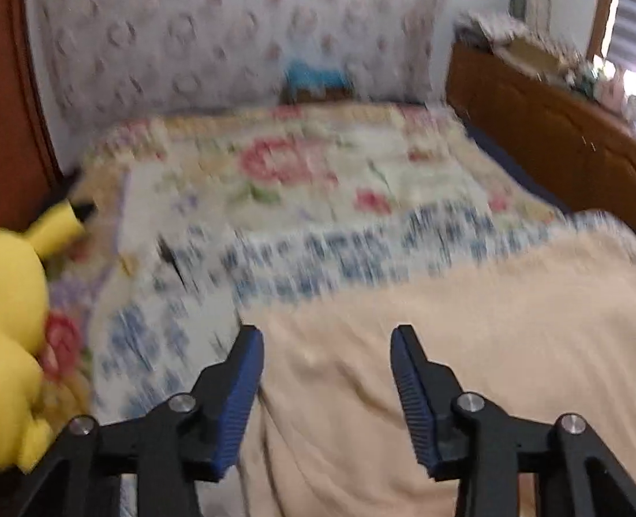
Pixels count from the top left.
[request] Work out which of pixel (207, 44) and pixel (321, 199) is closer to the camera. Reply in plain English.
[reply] The nearer one is pixel (321, 199).
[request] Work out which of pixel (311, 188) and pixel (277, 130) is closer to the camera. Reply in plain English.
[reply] The nearer one is pixel (311, 188).
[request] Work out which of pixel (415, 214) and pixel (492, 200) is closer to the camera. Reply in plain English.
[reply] The nearer one is pixel (415, 214).
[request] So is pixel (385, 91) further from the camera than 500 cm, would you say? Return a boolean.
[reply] False
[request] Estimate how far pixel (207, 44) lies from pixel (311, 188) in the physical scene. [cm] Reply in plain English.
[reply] About 120.2 cm, straight-line.
